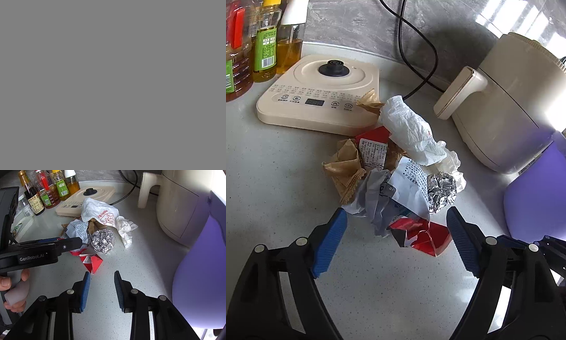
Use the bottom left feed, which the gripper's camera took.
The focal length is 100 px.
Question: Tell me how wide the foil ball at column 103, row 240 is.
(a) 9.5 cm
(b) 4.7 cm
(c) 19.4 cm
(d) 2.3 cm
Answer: b

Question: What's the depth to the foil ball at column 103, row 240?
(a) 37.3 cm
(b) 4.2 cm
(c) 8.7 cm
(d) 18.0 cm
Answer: d

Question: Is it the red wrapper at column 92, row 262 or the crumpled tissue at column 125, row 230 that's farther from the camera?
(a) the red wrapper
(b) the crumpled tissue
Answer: b

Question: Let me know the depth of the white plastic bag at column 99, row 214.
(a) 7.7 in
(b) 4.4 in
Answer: a

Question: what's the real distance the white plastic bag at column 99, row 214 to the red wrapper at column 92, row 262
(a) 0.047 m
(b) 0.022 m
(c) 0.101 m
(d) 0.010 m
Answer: c

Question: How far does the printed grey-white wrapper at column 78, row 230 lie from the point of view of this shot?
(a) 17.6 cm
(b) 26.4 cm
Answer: a

